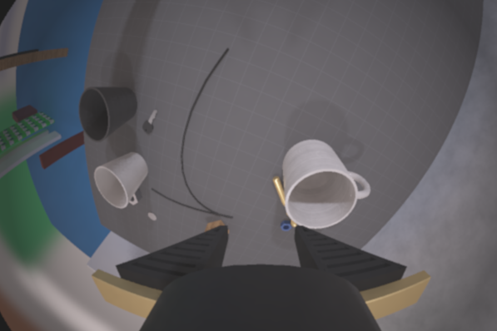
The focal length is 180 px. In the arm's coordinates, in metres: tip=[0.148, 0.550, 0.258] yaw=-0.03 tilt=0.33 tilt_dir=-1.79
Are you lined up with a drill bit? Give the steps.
Drill bit: pixel (281, 194)
Going straight down, the gripper lands at: (269, 136)
Offset right in the image ≈ 0.023 m
Offset up in the image ≈ -0.096 m
Image right, in the arm's axes = (cos(yaw), sin(yaw)) = (cos(-0.03), sin(-0.03)) = (1.000, -0.030)
Image up, in the arm's axes = (-sin(yaw), cos(yaw)) = (0.030, 1.000)
Move = offset right × image right + offset up × image up = 0.023 × (1.000, -0.030) + (-0.096) × (0.030, 1.000) = (0.020, -0.097) m
New position = tip + move = (0.148, 0.550) + (0.020, -0.097) = (0.168, 0.453) m
Distance to move = √(0.020² + (-0.097)²) = 0.099 m
Lined up (within 0.02 m)? 0.099 ≥ 0.02, so no
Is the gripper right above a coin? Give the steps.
Coin: pixel (152, 215)
Going straight down, the gripper lands at: (269, 136)
Offset right in the image ≈ -0.269 m
Offset up in the image ≈ -0.191 m
Image right, in the arm's axes = (cos(yaw), sin(yaw)) = (cos(-0.03), sin(-0.03)) = (1.000, -0.030)
Image up, in the arm's axes = (-sin(yaw), cos(yaw)) = (0.030, 1.000)
Move = offset right × image right + offset up × image up = -0.269 × (1.000, -0.030) + (-0.191) × (0.030, 1.000) = (-0.275, -0.183) m
New position = tip + move = (0.148, 0.550) + (-0.275, -0.183) = (-0.127, 0.367) m
Distance to move = √((-0.275)² + (-0.183)²) = 0.330 m
Lined up (within 0.02 m)? 0.330 ≥ 0.02, so no
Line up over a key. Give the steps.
Key: pixel (148, 124)
Going straight down, the gripper lands at: (269, 136)
Offset right in the image ≈ -0.205 m
Offset up in the image ≈ 0.026 m
Image right, in the arm's axes = (cos(yaw), sin(yaw)) = (cos(-0.03), sin(-0.03)) = (1.000, -0.030)
Image up, in the arm's axes = (-sin(yaw), cos(yaw)) = (0.030, 1.000)
Move = offset right × image right + offset up × image up = -0.205 × (1.000, -0.030) + 0.026 × (0.030, 1.000) = (-0.204, 0.032) m
New position = tip + move = (0.148, 0.550) + (-0.204, 0.032) = (-0.056, 0.582) m
Distance to move = √((-0.204)² + 0.032²) = 0.206 m
Lined up before moving (within 0.02 m)? 0.206 ≥ 0.02, so no
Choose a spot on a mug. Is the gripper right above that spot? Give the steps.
Mug: pixel (320, 189)
Going straight down, the gripper lands at: (269, 136)
Offset right in the image ≈ 0.088 m
Offset up in the image ≈ -0.084 m
Image right, in the arm's axes = (cos(yaw), sin(yaw)) = (cos(-0.03), sin(-0.03)) = (1.000, -0.030)
Image up, in the arm's axes = (-sin(yaw), cos(yaw)) = (0.030, 1.000)
Move = offset right × image right + offset up × image up = 0.088 × (1.000, -0.030) + (-0.084) × (0.030, 1.000) = (0.085, -0.087) m
New position = tip + move = (0.148, 0.550) + (0.085, -0.087) = (0.233, 0.463) m
Distance to move = √(0.085² + (-0.087)²) = 0.122 m
Lined up (within 0.02 m)? 0.122 ≥ 0.02, so no
